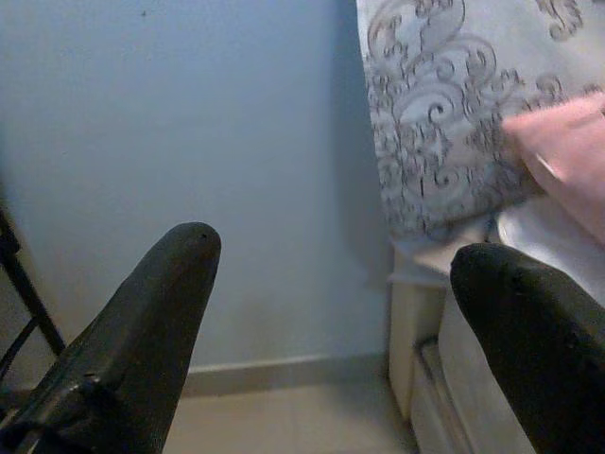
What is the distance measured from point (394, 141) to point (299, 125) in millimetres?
220

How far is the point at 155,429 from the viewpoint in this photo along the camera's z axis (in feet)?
0.23

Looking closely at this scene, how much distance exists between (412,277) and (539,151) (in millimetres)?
241

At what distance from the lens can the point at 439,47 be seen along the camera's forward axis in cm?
41.5

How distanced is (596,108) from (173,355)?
1.423 feet

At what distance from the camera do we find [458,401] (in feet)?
1.75

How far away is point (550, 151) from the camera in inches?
14.17

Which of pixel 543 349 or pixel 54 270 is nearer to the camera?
pixel 543 349

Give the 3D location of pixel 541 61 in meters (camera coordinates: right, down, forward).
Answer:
(0.264, -0.180, 0.419)

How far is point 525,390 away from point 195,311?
2.76 inches

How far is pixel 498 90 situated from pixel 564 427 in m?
0.44

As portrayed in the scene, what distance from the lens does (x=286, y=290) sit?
2.602 ft

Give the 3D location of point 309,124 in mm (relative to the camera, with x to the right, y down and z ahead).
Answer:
(12, -162, 620)

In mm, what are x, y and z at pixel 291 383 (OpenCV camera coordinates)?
(-25, 380, 914)

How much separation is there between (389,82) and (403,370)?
1.879 ft

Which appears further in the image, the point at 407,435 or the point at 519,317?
the point at 407,435

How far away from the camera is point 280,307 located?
0.81 m

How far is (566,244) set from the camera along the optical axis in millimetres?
375

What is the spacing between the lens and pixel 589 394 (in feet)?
0.20

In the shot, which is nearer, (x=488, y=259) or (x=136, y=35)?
(x=488, y=259)

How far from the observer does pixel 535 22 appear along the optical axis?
0.41 metres

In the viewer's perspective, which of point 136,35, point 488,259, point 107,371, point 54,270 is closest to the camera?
point 107,371

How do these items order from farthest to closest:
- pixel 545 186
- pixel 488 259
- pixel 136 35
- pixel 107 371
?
pixel 136 35
pixel 545 186
pixel 488 259
pixel 107 371
